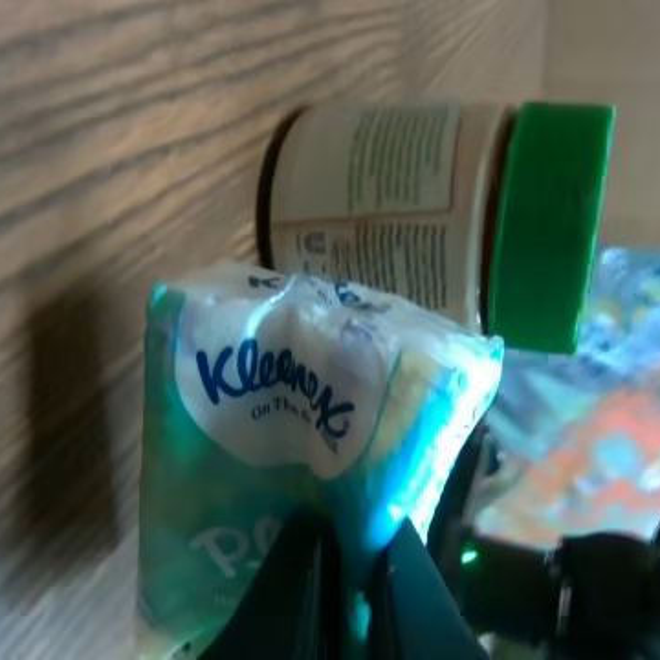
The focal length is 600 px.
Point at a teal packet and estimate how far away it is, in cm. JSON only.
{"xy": [319, 387], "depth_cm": 8.0}
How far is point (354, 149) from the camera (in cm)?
15.1
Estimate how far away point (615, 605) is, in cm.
33.6
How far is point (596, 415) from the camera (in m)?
0.99
